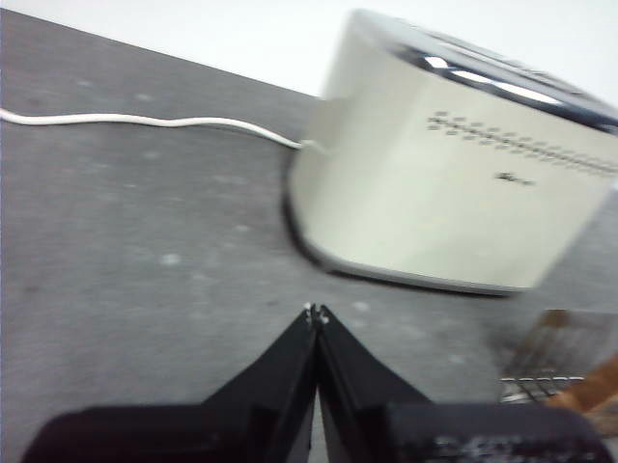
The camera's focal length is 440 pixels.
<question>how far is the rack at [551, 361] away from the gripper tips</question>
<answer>Approximately 31.2 centimetres.</answer>
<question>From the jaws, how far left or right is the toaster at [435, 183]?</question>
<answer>8.3 centimetres right.</answer>
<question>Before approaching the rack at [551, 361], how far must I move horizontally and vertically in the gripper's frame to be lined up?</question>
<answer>19.4 centimetres right, then 15.6 centimetres down.</answer>
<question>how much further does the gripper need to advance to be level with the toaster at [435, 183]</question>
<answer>Approximately 18.3 centimetres.</answer>
